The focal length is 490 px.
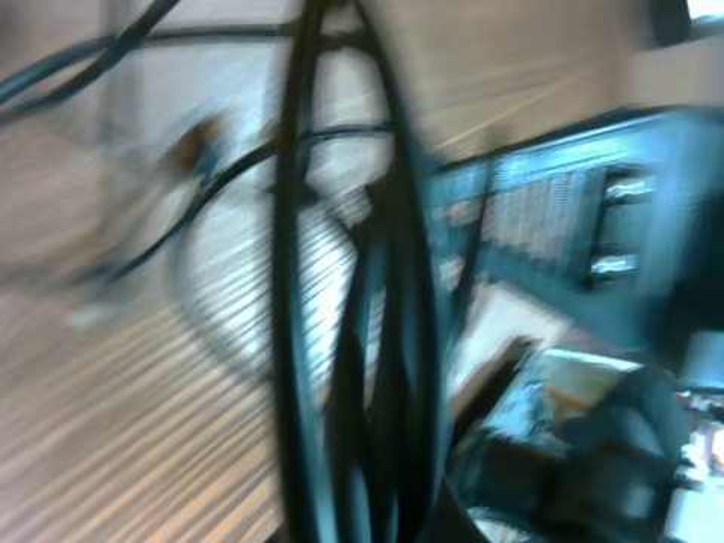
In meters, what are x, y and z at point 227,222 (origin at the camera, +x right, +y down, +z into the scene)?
(-0.065, -0.024, 0.241)

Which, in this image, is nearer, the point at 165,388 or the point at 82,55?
the point at 82,55

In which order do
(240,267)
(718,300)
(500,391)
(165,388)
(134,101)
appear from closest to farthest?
(718,300), (134,101), (165,388), (240,267), (500,391)

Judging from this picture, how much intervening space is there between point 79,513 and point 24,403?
0.054 meters

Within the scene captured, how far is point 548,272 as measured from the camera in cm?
13.8

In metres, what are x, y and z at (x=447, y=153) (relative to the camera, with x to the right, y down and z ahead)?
(0.065, -0.090, 0.369)

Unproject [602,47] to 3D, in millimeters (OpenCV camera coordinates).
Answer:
(294, -273, 579)

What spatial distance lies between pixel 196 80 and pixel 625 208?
0.186 metres

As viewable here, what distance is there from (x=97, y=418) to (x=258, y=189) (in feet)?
0.413

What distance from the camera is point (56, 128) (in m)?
0.185

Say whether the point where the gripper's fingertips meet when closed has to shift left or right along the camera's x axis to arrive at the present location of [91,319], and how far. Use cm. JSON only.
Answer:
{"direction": "left", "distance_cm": 11.3}

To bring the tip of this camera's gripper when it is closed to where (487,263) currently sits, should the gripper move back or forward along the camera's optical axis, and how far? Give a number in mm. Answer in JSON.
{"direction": "forward", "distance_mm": 50}

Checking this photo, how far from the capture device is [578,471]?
1.114ft

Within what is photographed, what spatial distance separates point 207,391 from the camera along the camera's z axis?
0.243 m

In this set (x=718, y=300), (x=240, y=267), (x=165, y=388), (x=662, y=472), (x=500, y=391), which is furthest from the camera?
(x=500, y=391)

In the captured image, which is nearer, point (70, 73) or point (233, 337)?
point (70, 73)

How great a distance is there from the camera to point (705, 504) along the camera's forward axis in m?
0.301

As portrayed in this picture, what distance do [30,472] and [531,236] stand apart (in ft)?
0.664

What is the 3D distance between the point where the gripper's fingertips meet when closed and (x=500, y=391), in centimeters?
37.8

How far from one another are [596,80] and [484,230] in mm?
544

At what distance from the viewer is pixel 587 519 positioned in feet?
1.030

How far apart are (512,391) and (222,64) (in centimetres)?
36.2

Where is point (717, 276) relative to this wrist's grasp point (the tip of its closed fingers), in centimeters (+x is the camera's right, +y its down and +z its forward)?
(8.4, -3.3, 2.1)

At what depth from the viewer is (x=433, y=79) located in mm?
346

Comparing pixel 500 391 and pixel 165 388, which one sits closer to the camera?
pixel 165 388

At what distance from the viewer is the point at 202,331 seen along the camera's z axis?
238mm

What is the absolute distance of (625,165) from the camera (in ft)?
0.407
